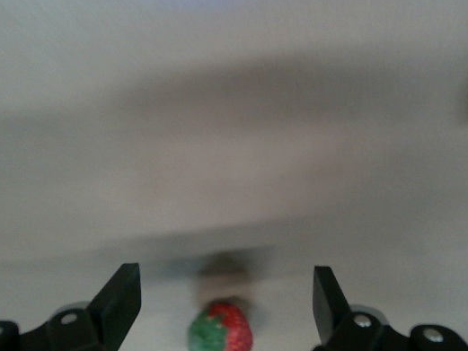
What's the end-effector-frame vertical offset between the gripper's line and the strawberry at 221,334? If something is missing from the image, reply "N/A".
down: 1.2 inches

